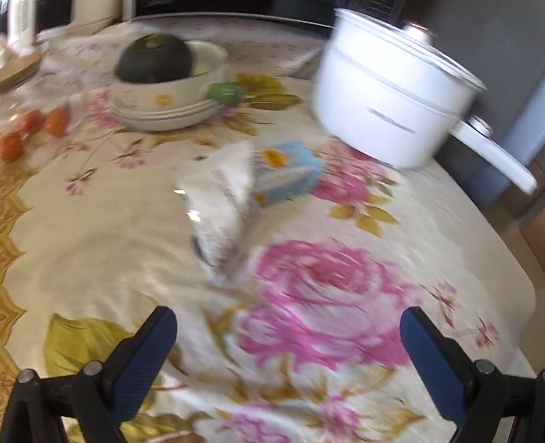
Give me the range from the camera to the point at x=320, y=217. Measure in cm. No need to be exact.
It's roughly 27 cm from the lens.

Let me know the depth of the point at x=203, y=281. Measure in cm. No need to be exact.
Maybe 21 cm.

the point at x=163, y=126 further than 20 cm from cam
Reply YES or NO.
YES.

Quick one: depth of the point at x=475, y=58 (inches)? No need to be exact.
Close to 15 in.

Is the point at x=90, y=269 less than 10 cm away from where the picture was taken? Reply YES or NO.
NO.

